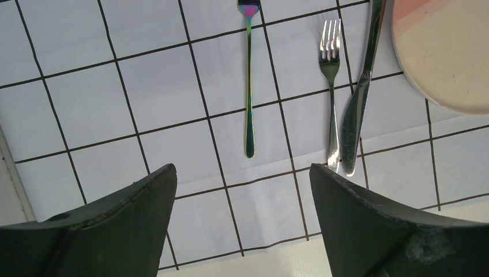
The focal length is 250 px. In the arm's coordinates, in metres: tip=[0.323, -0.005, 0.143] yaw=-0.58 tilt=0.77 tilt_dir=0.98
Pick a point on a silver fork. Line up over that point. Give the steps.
Silver fork: pixel (331, 30)
Going straight down, the gripper lands at: (243, 141)
Offset right in the picture: about 0.096 m
Offset up in the picture: about 0.120 m
Picture right, in the arm's axes = (cos(yaw), sin(yaw)) = (cos(-0.58), sin(-0.58)) = (0.836, -0.548)
Picture up, in the arm's axes = (-sin(yaw), cos(yaw)) = (0.548, 0.836)
Move = offset right * picture right + offset up * picture up = 0.096 * (0.836, -0.548) + 0.120 * (0.548, 0.836) = (0.146, 0.048) m
New position = tip + move = (0.323, -0.005) + (0.146, 0.048) = (0.469, 0.043) m
Length of the move = sqrt(0.146^2 + 0.048^2) = 0.154 m
Lined up before moving (within 0.02 m)? 0.154 >= 0.02, so no
